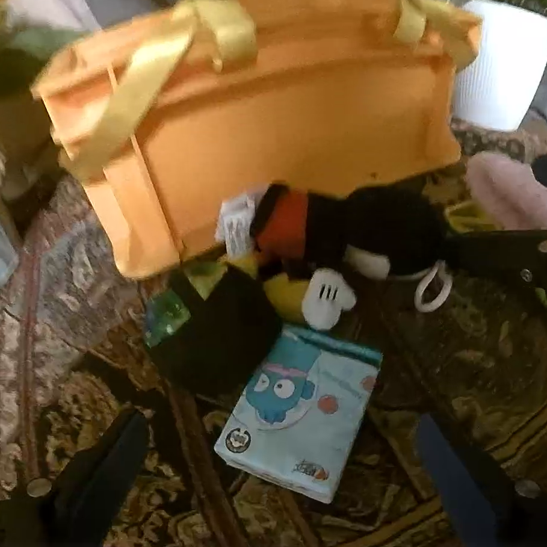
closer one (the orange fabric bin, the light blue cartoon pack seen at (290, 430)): The light blue cartoon pack
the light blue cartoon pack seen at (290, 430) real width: 0.05 metres
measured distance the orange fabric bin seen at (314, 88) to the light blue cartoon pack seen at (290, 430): 0.18 metres
